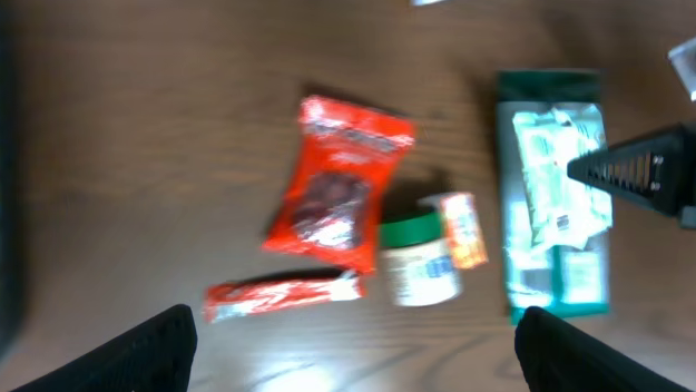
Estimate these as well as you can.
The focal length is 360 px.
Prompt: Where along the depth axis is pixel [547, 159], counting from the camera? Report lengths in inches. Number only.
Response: 15.5

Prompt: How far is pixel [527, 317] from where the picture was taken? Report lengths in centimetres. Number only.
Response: 9.0

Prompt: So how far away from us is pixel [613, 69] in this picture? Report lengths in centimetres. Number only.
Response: 46.3

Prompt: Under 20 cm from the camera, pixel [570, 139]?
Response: No

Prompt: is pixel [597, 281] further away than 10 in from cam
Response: Yes

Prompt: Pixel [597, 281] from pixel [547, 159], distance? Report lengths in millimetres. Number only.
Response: 173

